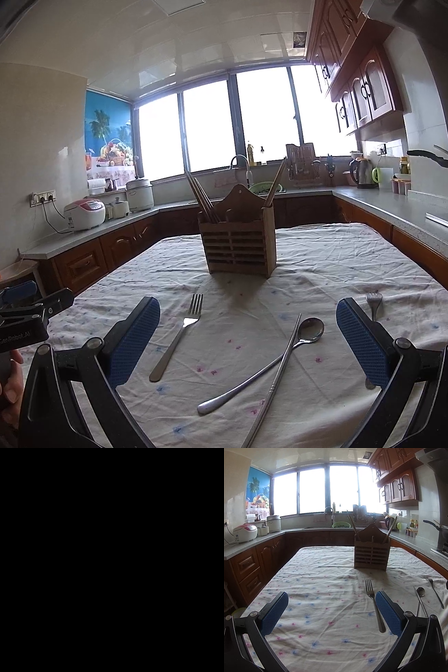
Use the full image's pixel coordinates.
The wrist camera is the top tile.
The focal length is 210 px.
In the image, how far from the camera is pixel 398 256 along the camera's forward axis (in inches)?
13.69

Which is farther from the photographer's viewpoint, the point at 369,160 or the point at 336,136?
the point at 336,136

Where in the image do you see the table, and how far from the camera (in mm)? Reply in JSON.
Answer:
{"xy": [345, 248], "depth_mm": 467}

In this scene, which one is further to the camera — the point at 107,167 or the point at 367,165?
the point at 107,167

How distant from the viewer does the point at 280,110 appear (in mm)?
2028

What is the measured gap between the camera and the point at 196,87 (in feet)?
7.234

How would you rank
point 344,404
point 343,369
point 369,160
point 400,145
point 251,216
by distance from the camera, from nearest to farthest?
1. point 344,404
2. point 343,369
3. point 251,216
4. point 400,145
5. point 369,160

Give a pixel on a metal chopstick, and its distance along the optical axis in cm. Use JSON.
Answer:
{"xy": [278, 373], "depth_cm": 17.4}

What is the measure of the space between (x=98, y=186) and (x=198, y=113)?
139.6cm

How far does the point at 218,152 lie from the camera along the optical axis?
2327 mm

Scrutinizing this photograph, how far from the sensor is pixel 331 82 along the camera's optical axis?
125.6 centimetres

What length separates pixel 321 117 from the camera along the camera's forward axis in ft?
6.286

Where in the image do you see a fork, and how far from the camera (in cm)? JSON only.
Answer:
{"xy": [180, 336], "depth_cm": 26.5}

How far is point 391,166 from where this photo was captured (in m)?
1.226

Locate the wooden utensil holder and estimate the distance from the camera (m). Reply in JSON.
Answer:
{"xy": [238, 238], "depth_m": 0.414}

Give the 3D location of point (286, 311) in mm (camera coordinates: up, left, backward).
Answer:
(-129, -90, -285)

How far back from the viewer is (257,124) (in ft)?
7.012

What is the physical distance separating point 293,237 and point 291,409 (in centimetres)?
52.6

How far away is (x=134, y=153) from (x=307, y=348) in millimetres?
2841

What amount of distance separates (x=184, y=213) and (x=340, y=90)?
172.7cm

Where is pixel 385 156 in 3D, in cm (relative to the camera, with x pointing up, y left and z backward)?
(58.4, -129.7, -130.2)
